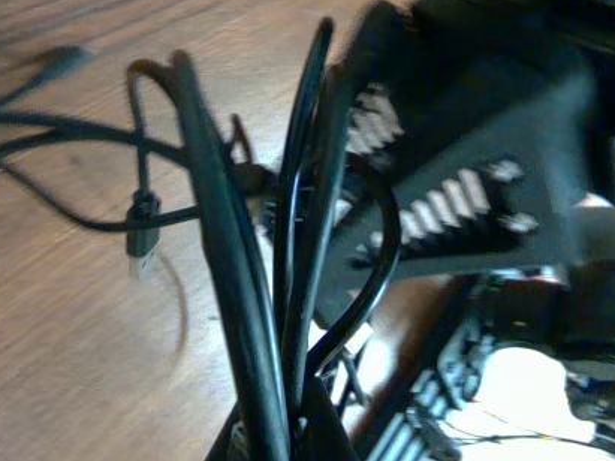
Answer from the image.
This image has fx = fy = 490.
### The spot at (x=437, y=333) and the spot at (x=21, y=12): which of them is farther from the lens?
Looking at the spot at (x=437, y=333) and the spot at (x=21, y=12), the one further back is the spot at (x=437, y=333).

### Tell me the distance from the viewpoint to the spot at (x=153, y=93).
Looking through the camera, the spot at (x=153, y=93) is about 27.1 centimetres away.

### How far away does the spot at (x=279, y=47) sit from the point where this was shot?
The depth at the spot at (x=279, y=47) is 33.2 centimetres.

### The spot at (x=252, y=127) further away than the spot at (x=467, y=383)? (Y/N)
N

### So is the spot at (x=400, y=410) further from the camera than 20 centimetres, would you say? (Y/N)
Y

